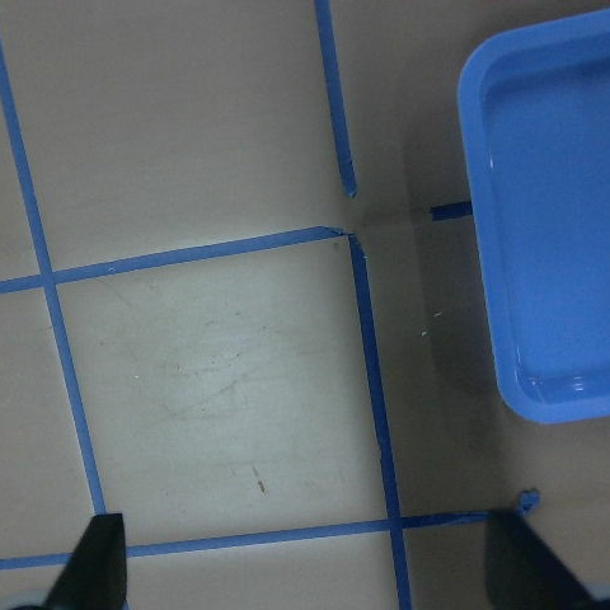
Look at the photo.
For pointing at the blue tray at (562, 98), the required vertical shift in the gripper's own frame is up.
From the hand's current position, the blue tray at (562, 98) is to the right.
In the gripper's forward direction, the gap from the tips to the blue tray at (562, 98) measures 0.267 m.
